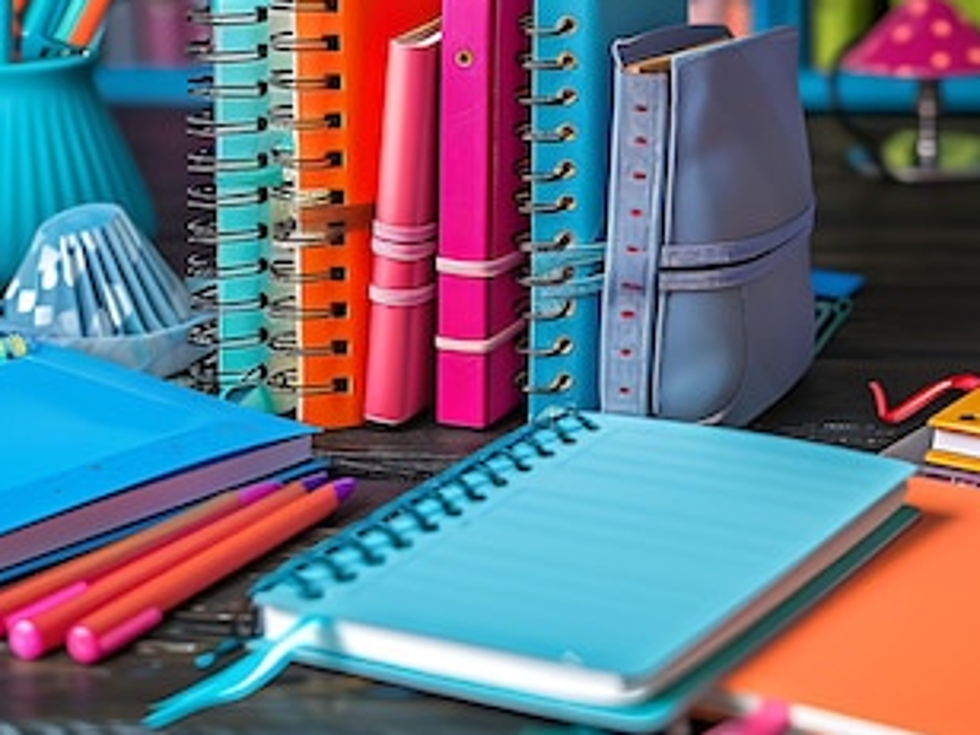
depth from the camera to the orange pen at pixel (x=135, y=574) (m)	1.46
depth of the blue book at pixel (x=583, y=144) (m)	1.63
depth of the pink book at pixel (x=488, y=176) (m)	1.64
